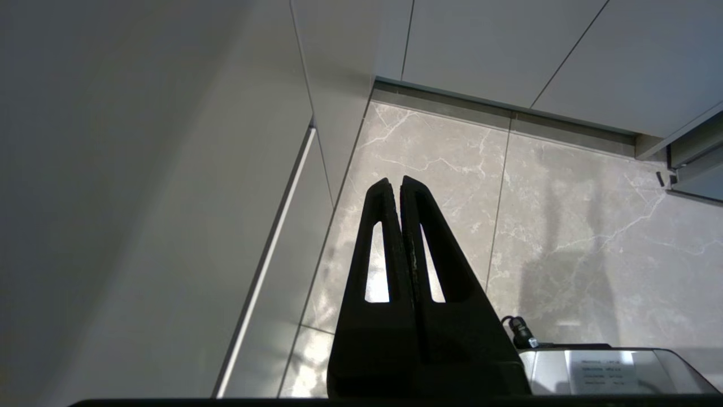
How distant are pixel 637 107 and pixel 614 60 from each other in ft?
0.53

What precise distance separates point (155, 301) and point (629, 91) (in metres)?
0.92

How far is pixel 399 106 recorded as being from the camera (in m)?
0.97

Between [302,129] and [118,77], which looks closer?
[118,77]

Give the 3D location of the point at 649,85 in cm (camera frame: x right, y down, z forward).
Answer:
(58.7, -24.8, 72.2)

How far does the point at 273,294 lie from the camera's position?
0.44m

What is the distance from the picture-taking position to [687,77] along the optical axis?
0.69 meters

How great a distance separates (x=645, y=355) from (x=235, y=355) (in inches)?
23.73

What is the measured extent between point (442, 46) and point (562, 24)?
0.22 m

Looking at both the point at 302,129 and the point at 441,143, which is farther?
the point at 441,143

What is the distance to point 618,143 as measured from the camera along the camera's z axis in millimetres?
941

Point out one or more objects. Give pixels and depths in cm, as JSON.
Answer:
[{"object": "pale grey marble-patterned floor tiles", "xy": [565, 226], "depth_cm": 87.7}]

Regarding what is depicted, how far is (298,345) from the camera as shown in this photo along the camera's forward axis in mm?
814

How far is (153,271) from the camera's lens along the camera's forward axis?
0.640ft

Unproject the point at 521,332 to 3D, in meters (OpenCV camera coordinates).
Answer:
(0.281, 0.208, 0.620)

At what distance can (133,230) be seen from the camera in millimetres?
172

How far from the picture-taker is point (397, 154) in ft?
3.05

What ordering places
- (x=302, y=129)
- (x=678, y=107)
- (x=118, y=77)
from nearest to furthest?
(x=118, y=77) < (x=302, y=129) < (x=678, y=107)
